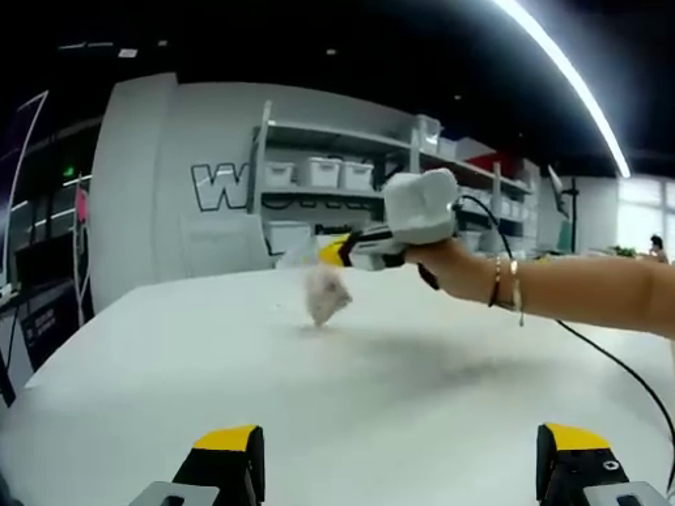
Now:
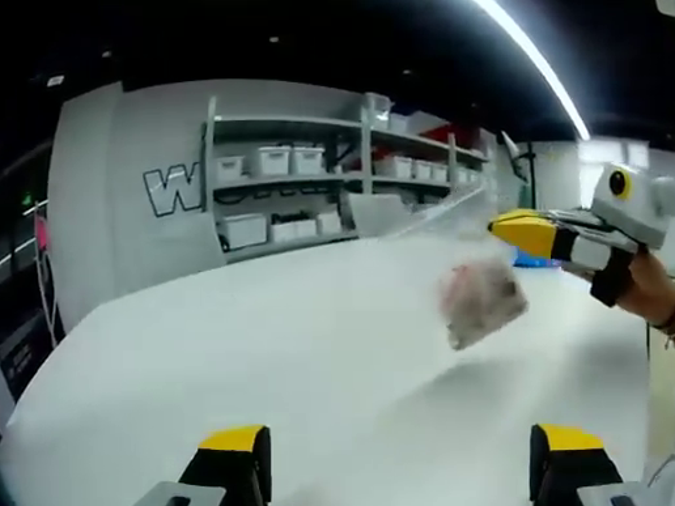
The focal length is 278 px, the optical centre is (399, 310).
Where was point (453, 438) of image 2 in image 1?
[511, 448]
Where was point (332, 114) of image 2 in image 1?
[384, 133]
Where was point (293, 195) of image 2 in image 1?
[339, 208]
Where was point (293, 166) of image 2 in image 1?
[342, 180]
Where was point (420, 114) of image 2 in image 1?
[468, 140]
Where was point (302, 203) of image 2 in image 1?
[347, 217]
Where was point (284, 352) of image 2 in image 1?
[346, 359]
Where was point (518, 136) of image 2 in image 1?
[561, 169]
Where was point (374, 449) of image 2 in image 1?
[444, 452]
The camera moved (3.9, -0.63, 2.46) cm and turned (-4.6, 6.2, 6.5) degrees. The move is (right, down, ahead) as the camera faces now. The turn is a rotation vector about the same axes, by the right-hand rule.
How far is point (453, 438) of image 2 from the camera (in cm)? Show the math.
Same point in image 1: (511, 448)
Lens distortion: too large to triangulate
Depth by eye ~ 17.0 cm
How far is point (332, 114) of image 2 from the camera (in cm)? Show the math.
Same point in image 1: (384, 133)
Lens distortion: too large to triangulate
Depth by eye ~ 283.3 cm
